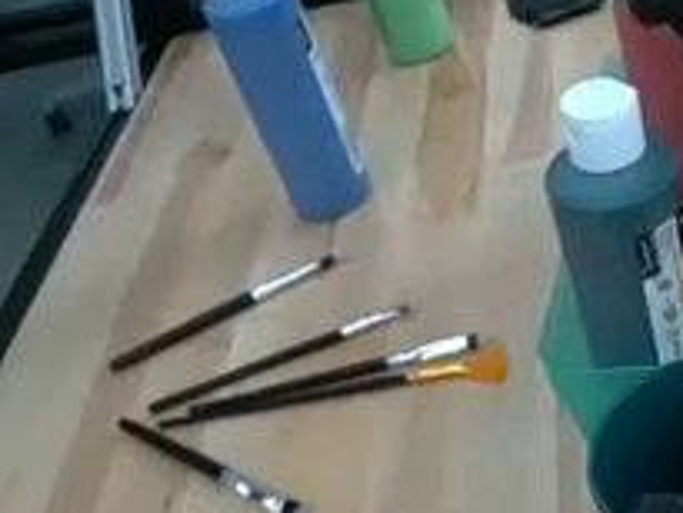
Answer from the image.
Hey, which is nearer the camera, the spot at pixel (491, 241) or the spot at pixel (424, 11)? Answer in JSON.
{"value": "spot at pixel (491, 241)"}
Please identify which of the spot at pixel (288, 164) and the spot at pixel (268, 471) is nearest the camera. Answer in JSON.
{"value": "spot at pixel (268, 471)"}
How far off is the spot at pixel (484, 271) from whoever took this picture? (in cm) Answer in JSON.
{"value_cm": 58.3}
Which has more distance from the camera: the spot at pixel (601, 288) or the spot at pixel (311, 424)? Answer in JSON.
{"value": "spot at pixel (311, 424)"}
